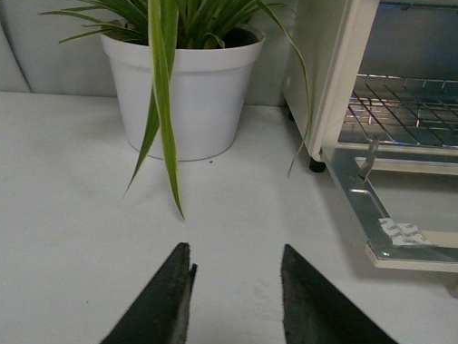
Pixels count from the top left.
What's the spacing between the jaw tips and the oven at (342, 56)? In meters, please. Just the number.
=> 0.281
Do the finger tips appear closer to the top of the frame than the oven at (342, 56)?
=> no
